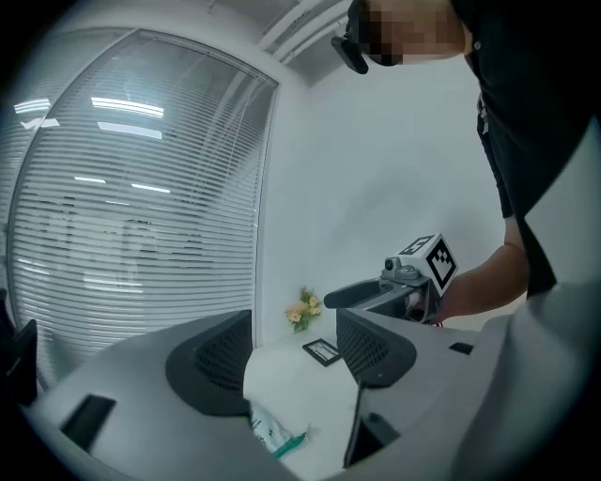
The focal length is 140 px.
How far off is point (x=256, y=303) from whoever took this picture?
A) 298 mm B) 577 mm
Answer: B
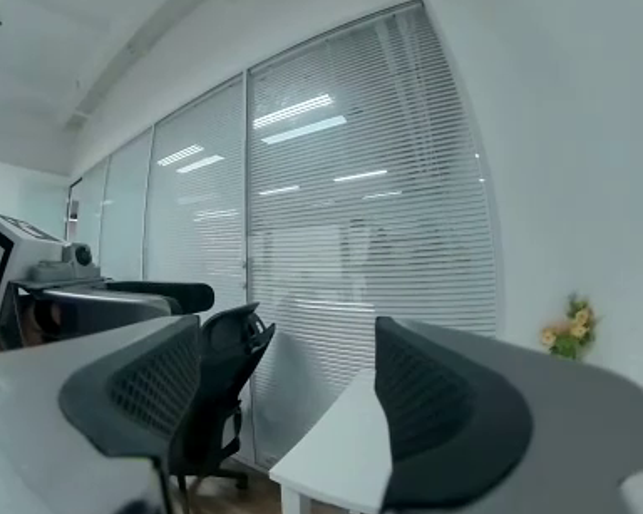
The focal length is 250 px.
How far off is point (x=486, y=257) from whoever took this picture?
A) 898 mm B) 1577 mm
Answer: A
